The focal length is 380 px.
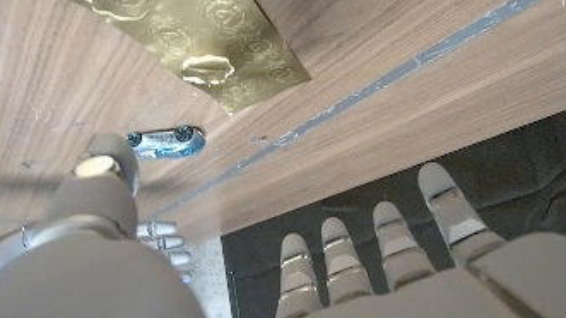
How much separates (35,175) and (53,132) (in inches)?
4.84

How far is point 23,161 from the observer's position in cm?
40.4

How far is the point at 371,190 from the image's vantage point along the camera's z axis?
65.4 cm

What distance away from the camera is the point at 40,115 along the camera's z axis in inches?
12.79

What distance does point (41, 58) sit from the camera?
261mm

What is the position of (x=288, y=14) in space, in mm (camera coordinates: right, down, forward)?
(4, -81, 248)

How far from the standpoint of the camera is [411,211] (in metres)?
0.591

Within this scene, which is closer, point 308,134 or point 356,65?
point 356,65

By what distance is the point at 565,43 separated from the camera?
0.317m

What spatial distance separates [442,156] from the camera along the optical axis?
56.8 centimetres

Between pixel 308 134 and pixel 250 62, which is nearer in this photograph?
pixel 250 62

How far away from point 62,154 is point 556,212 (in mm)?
564

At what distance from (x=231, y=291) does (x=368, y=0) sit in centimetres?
87.7

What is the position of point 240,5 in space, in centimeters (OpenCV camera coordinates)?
(-2.4, -8.1, 23.5)

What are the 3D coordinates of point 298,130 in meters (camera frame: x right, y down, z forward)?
(0.017, -0.026, 0.412)

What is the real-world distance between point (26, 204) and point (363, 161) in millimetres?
467

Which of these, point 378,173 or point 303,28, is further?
point 378,173

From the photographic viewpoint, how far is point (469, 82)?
359 mm

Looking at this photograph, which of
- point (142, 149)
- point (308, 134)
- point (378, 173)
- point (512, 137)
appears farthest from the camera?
point (378, 173)

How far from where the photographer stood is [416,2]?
25.2 centimetres

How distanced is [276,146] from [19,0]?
10.69 inches

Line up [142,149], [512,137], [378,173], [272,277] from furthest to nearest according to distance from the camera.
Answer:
[272,277], [378,173], [512,137], [142,149]

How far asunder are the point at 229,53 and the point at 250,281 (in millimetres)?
746
